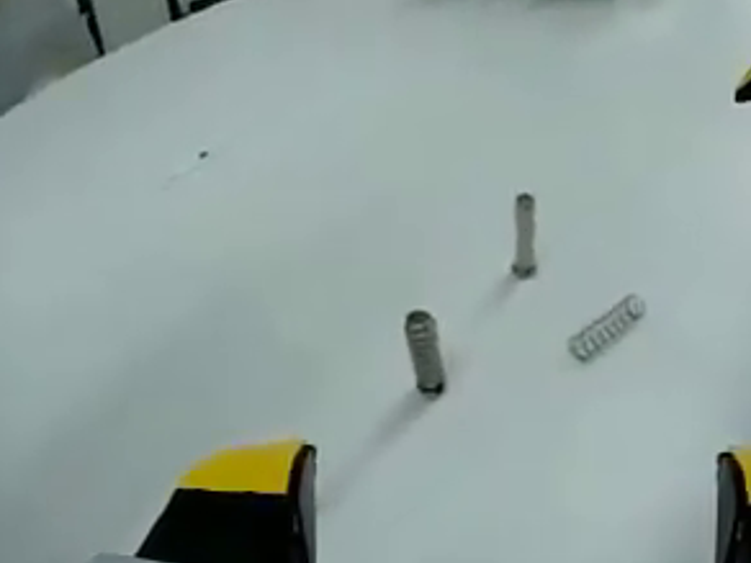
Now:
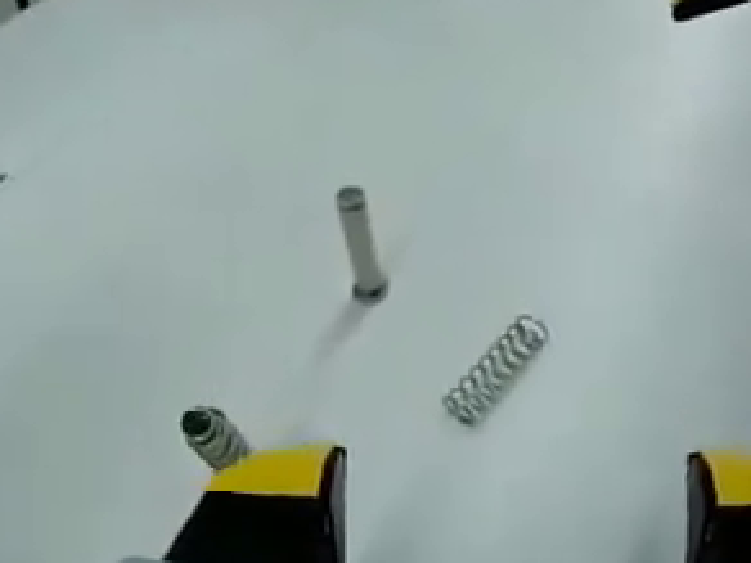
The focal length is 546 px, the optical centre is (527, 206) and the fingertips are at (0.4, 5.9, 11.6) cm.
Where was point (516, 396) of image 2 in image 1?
[620, 347]
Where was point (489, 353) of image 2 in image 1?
[605, 316]
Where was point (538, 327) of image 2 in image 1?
[640, 304]
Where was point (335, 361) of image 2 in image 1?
[492, 314]
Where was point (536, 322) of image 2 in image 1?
[639, 301]
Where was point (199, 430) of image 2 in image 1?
[416, 327]
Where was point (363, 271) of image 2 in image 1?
[522, 254]
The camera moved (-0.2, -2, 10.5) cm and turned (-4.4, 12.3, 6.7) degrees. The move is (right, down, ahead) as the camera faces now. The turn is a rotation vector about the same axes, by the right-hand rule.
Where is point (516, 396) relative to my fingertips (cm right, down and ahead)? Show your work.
Same point in image 1: (620, 347)
Lens distortion: small
Corrected for the turn = (620, 347) rotated by (4.4, -12.3, -6.7) degrees = (514, 297)
Parallax in y = 297 - 396 = -99 px
Pixels from centre = 297 - 206 = 91 px
Depth = (focal length * move down - pixels from centre * move ahead) / parallax = (546 * (-2) - 91 * 10.5) / (-99) = (-1092 - 955.5) / (-99) = -2047.5 / (-99) = 20.7 cm
Right of the camera ~ -0.4 cm
Down from the camera ~ 7.5 cm
From the fingertips = (right, down, depth) - fingertips = (-0.4, 7.5, 20.7) - (0.4, 5.9, 11.6) = (-0.8, 1.6, 9.1) cm
Would closing now pinch that exact spot? no
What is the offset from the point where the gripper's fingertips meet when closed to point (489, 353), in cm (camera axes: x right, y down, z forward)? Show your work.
Same point in image 1: (605, 316)
Lens distortion: small
Corrected for the turn = (605, 316) rotated by (4.4, -12.3, -6.7) degrees = (497, 269)
Parallax in y = 269 - 353 = -84 px
Pixels from centre = 269 - 206 = 63 px
Depth = (focal length * move down - pixels from centre * move ahead) / parallax = (546 * (-2) - 63 * 10.5) / (-84) = (-1092 - 661.5) / (-84) = -1753.5 / (-84) = 20.9 cm
Right of the camera ~ -1.5 cm
Down from the camera ~ 5.8 cm
From the fingertips = (right, down, depth) - fingertips = (-1.5, 5.8, 20.9) - (0.4, 5.9, 11.6) = (-1.9, -0.1, 9.3) cm
Would closing now pinch that exact spot? no
